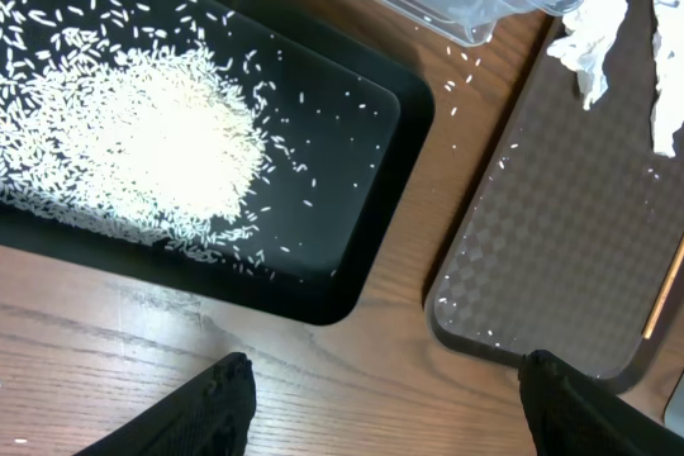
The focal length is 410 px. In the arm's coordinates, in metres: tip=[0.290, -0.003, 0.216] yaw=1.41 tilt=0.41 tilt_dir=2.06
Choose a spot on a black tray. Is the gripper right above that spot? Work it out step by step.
Black tray: at (360, 153)
Spot straight below the gripper: (282, 213)
Error right in the picture ≈ 0.059 m
Error up in the picture ≈ 0.043 m
Picture right, in the arm's axes = (cos(yaw), sin(yaw)) = (cos(1.41), sin(1.41)) = (0.160, 0.987)
Picture up, in the arm's axes = (-sin(yaw), cos(yaw)) = (-0.987, 0.160)
Move = error right · picture right + error up · picture up = 0.059 · (0.160, 0.987) + 0.043 · (-0.987, 0.160) = (-0.033, 0.065) m
Goal = tip + move = (0.290, -0.003) + (-0.033, 0.065) = (0.257, 0.062) m
Length of the move = √((-0.033)² + 0.065²) = 0.073 m
Lined up (within 0.02 m)? 0.073 ≥ 0.02, so no
